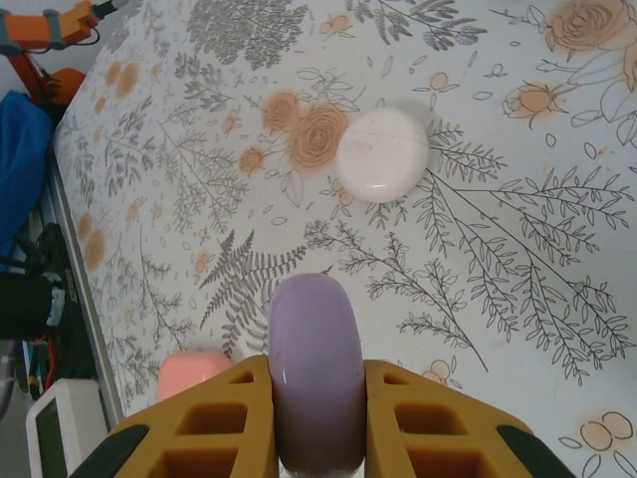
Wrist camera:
Question: Give the depth of the floral tabletop located at column 518, row 279 relative to the camera. Give it in millimeters. Tell me briefly.
Answer: Around 165 millimeters.

Question: Along the viewing direction, how far away is pixel column 139, row 184? Give it in millimeters. Tell me briefly.
Answer: Maybe 356 millimeters.

Question: camera distance: the lavender case located at column 309, row 329 less than pixel column 113, row 289?
Answer: Yes.

Question: How far do you reckon the floral tabletop located at column 518, row 279 is from the white case located at column 382, row 154? Give it in millimeters. Tell me briefly.
Answer: Around 83 millimeters, point to point.

Question: Between pixel column 283, row 51 and the white case located at column 382, row 154, what's closest to the camera? Tell me briefly.
Answer: Looks like the white case located at column 382, row 154.

Question: Between pixel column 144, row 279 and pixel column 282, row 115, which is at greater depth? Tell me briefly.
Answer: Pixel column 144, row 279, by depth.

Question: What distance is pixel column 398, row 201 from the camera at? Give it in millimeters. Tell me briefly.
Answer: I'd estimate 204 millimeters.

